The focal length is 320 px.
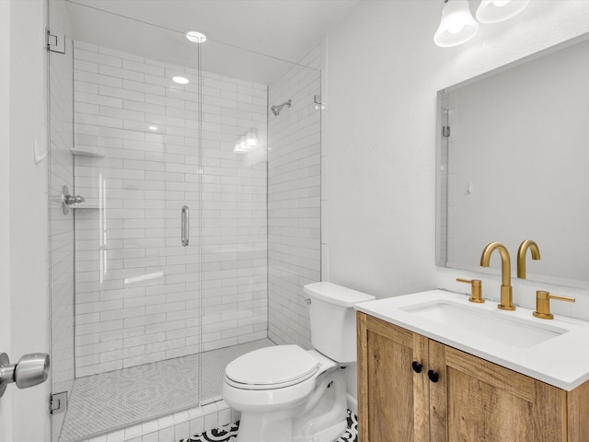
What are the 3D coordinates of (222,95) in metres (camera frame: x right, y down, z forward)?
(-0.59, -1.03, 2.60)

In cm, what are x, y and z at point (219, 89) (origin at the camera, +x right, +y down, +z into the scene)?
(-61, -107, 258)

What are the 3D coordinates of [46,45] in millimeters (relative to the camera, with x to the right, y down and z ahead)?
(-1159, -819, 1482)

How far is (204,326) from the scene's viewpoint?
2.53 metres

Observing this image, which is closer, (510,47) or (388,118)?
(510,47)

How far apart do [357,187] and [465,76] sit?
0.78 metres

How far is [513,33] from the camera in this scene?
1175 mm

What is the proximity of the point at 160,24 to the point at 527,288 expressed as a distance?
8.31 feet

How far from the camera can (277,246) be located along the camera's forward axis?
2.64 meters

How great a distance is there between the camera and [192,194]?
2.52m

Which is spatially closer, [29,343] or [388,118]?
[29,343]

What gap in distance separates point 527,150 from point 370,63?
1.00 m

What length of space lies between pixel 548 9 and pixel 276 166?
188 centimetres

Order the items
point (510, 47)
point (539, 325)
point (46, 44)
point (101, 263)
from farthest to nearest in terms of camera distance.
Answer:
1. point (101, 263)
2. point (46, 44)
3. point (510, 47)
4. point (539, 325)

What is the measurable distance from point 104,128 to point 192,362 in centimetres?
181

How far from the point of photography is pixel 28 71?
1058 millimetres

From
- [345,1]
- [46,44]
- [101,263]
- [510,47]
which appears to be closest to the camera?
[510,47]

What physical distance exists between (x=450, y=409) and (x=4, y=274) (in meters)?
1.09

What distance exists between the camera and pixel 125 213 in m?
2.32

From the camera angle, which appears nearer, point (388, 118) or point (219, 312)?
point (388, 118)

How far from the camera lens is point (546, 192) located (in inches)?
43.6

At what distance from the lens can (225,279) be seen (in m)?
2.62

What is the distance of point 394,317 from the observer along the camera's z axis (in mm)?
1072
